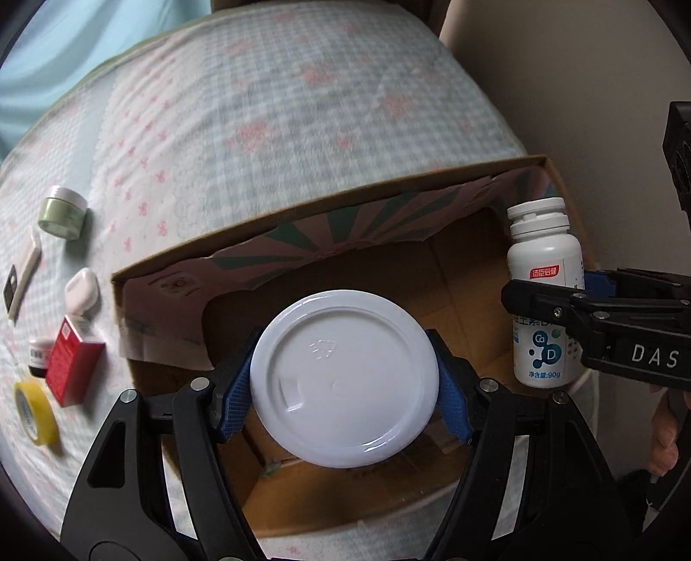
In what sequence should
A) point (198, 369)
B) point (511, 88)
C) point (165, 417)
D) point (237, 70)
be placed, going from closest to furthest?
point (165, 417)
point (198, 369)
point (237, 70)
point (511, 88)

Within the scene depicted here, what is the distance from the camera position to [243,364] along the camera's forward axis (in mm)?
85

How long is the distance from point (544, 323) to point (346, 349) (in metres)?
0.109

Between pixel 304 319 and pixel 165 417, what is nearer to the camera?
pixel 165 417

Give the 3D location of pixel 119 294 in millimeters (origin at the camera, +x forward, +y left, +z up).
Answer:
(107, 125, -17)

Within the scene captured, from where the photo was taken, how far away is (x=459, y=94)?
0.967 feet

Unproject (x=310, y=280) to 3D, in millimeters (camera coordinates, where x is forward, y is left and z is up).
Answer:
(212, 28, -13)

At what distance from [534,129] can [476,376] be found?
570 mm

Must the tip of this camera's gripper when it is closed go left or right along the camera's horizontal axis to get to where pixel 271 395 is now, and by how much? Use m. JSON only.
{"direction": "left", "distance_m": 0.026}

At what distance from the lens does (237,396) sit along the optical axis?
0.248 feet

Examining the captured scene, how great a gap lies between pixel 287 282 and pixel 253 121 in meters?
0.180

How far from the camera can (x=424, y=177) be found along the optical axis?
0.453ft

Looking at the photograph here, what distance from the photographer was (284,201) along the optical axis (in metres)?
0.231

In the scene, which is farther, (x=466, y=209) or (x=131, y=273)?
(x=466, y=209)

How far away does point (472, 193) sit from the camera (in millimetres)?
171

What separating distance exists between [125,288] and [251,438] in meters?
0.156

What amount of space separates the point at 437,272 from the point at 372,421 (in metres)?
0.168

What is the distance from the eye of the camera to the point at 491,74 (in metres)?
0.429

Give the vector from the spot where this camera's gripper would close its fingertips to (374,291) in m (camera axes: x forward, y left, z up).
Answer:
(0.087, -0.024, 0.012)

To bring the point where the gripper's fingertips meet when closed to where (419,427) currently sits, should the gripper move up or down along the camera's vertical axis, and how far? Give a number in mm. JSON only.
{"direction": "down", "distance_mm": 23}

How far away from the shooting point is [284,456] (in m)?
0.178

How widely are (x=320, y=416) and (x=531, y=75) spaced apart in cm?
63.0

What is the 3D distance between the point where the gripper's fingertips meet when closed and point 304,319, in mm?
44

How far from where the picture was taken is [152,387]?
0.107m

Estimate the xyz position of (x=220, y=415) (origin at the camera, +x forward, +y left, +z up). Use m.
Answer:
(0.062, 0.037, -0.044)

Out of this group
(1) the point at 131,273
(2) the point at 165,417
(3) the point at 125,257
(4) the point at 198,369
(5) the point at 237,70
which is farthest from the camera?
(5) the point at 237,70

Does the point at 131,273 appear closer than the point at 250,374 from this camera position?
No
